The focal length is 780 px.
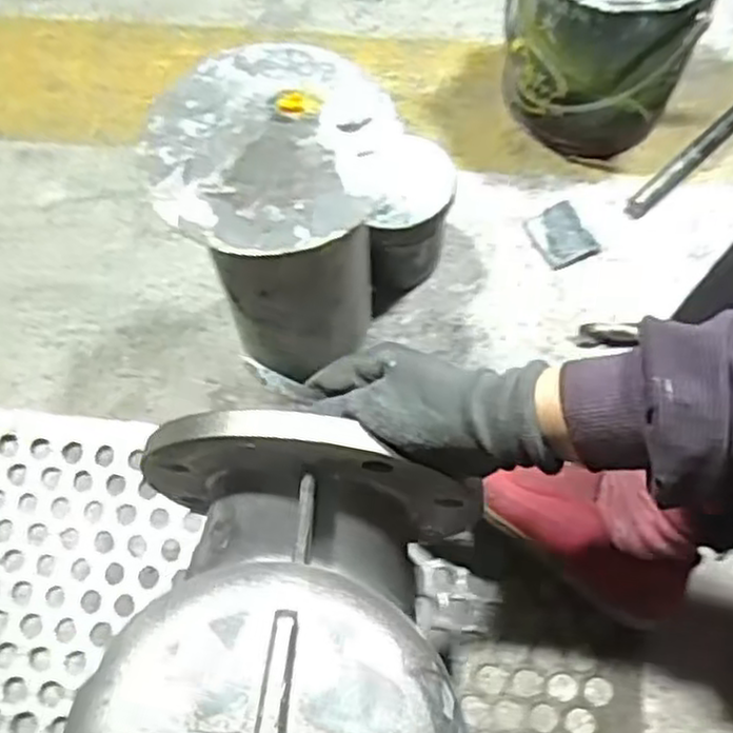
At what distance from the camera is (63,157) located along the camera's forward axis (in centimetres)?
76.5

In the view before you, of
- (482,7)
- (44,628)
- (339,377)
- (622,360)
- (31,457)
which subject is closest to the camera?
(622,360)

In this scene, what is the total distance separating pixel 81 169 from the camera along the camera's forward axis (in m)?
0.759

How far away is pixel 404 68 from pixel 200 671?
0.635m

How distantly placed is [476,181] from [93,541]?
46.7 cm

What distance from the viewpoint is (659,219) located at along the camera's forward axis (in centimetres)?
72.5

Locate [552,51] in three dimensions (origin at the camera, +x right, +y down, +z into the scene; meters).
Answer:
(0.153, -0.253, 0.682)

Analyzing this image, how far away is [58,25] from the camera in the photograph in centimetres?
83.8

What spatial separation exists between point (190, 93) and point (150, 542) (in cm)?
32.3

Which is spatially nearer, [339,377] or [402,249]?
[339,377]

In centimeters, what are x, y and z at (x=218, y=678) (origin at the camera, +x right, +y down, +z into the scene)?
(-6.9, 14.5, 34.3)

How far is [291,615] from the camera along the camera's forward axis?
13.96 inches

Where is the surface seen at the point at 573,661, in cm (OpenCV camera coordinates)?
(15.5, 22.1, 55.0)

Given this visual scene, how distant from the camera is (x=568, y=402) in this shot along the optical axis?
1.210 feet

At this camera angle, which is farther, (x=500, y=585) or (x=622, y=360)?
(x=500, y=585)

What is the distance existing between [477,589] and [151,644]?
0.298 metres

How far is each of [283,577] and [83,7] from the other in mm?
695

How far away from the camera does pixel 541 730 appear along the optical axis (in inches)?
20.77

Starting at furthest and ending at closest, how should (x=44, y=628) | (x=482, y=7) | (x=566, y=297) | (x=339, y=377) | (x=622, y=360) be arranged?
1. (x=482, y=7)
2. (x=566, y=297)
3. (x=44, y=628)
4. (x=339, y=377)
5. (x=622, y=360)

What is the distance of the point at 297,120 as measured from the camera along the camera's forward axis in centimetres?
50.7

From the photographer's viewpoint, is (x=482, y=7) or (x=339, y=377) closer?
(x=339, y=377)

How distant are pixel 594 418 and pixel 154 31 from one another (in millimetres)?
663

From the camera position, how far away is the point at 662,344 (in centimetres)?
34.4
